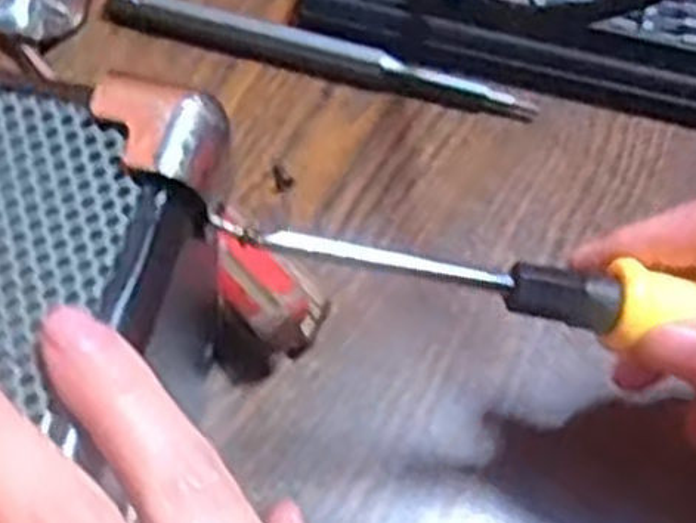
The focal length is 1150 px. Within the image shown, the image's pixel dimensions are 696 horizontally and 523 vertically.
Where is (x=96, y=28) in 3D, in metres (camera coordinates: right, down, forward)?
(-0.080, -0.074, 0.364)

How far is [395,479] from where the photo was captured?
0.30 meters

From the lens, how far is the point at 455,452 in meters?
0.31

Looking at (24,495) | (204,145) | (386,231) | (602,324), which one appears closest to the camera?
(24,495)

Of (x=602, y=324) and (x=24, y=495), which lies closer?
(x=24, y=495)

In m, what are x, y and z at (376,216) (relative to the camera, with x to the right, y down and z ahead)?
(0.008, -0.013, 0.339)

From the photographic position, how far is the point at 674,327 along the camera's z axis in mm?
244

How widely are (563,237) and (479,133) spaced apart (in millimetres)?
45

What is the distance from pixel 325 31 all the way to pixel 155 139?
0.501 feet

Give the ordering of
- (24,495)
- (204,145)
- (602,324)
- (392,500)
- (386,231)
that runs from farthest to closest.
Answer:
(386,231) > (392,500) > (602,324) > (204,145) > (24,495)

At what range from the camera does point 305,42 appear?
35.7 centimetres

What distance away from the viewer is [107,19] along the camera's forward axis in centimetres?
36.6

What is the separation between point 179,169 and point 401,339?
114 mm

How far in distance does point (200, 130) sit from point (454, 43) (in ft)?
0.52

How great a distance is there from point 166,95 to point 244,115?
12.6 centimetres

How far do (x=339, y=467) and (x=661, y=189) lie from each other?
0.14 metres

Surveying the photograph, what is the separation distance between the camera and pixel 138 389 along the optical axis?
0.630ft

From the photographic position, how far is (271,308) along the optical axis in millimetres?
290

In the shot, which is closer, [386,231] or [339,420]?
[339,420]

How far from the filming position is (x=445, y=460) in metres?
0.30

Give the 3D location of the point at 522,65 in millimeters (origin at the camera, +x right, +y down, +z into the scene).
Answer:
(55, -62, 367)

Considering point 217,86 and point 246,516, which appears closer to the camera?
point 246,516

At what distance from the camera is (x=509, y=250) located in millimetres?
336
